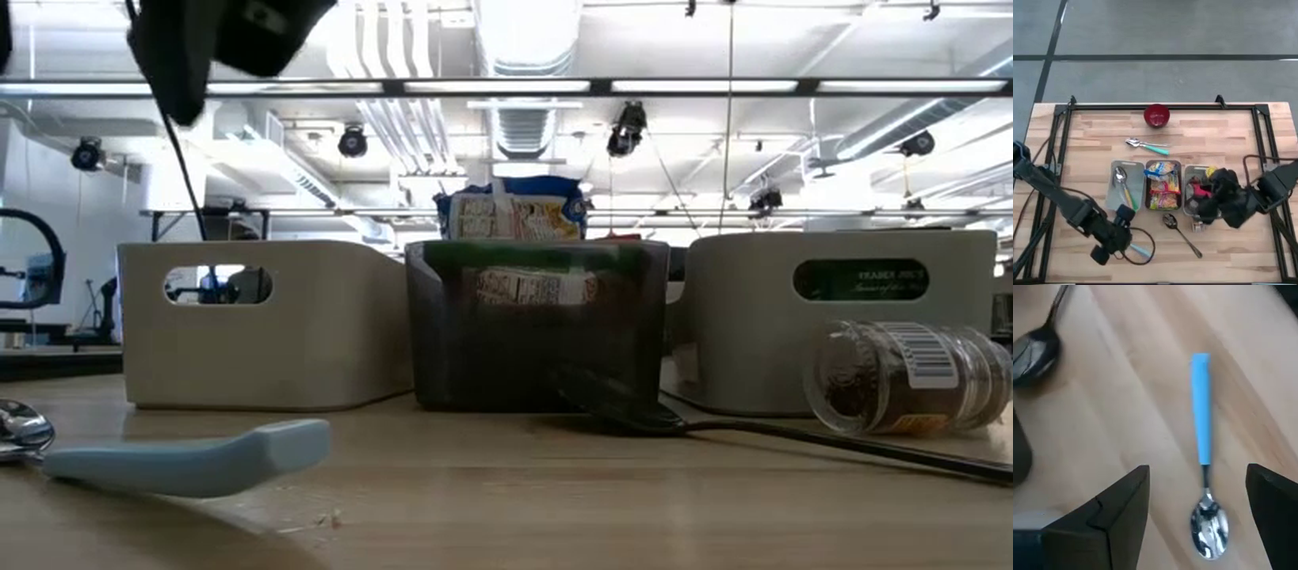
**Question:** To get my fingers lined up with the light blue handle at (1202, 435), which way and how far do I move sideways?
**Answer:** With respect to the gripper tips, the lateral displacement of the light blue handle at (1202, 435) is 1.1 cm right.

**Question:** Along the gripper's forward direction, how far do the fingertips have left to the light blue handle at (1202, 435)?
**Answer:** Along the gripper's pointing direction, the light blue handle at (1202, 435) lies ahead of the fingertips by 9.2 cm.

